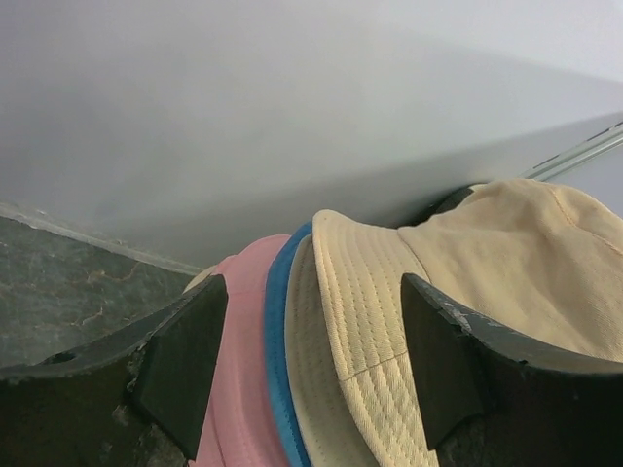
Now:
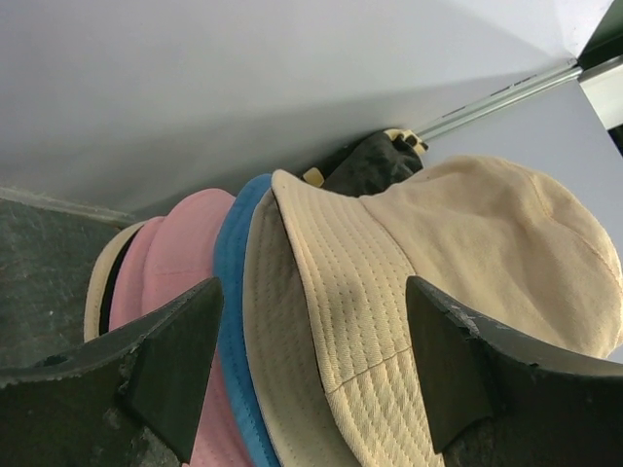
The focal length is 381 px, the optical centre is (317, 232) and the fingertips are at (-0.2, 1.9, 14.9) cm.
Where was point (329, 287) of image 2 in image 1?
[344, 294]
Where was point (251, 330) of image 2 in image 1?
[290, 336]
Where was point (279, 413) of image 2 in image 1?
[310, 410]
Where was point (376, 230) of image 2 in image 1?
[399, 247]
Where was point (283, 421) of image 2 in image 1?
[313, 418]
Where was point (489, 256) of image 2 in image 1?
[508, 265]
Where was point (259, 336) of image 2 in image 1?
[296, 341]
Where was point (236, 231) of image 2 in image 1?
[287, 258]
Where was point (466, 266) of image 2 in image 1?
[484, 274]
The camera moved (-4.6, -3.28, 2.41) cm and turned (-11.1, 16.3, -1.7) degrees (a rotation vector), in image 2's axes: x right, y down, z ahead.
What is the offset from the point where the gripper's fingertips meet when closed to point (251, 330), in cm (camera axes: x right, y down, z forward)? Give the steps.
In image 1: (290, 336)
Lens distortion: small
Without the rotation = (290, 336) rotated by (11.1, -16.3, 1.7) degrees = (176, 261)
Parallax in x = 176 - 251 = -75 px
Pixels from centre = 176 - 317 = -141 px
Depth = (focal length * move right - pixels from centre * move ahead) / parallax = (381 * (-4.6) - (-141) * 2.41) / (-75) = (-1752.6 - (-339.81)) / (-75) = -1412.79 / (-75) = 18.8 cm
Right of the camera = (x - centre x) * depth / focal length = (251 - 317) * 18.8 / 381 = -3.3 cm
Down from the camera = (y - centre y) * depth / focal length = (330 - 232) * 18.8 / 381 = 4.8 cm
From the fingertips = (right, down, depth) - fingertips = (-3.3, 4.8, 18.8) - (-0.2, 1.9, 14.9) = (-3.1, 2.9, 3.9) cm
Between the fingers? no
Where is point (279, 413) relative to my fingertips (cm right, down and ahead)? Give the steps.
In image 1: (310, 410)
Lens distortion: small
Without the rotation = (310, 410) rotated by (11.1, -16.3, 1.7) degrees = (198, 330)
Parallax in y = 330 - 413 = -83 px
Pixels from centre = 330 - 232 = 98 px
Depth = (focal length * move down - pixels from centre * move ahead) / parallax = (381 * (-3.28) - 98 * 2.41) / (-83) = (-1249.68 - 236.18) / (-83) = -1485.86 / (-83) = 17.9 cm
Right of the camera = (x - centre x) * depth / focal length = (279 - 317) * 17.9 / 381 = -1.8 cm
Down from the camera = (y - centre y) * depth / focal length = (413 - 232) * 17.9 / 381 = 8.5 cm
From the fingertips = (right, down, depth) - fingertips = (-1.8, 8.5, 17.9) - (-0.2, 1.9, 14.9) = (-1.6, 6.6, 3.0) cm
Between the fingers? no
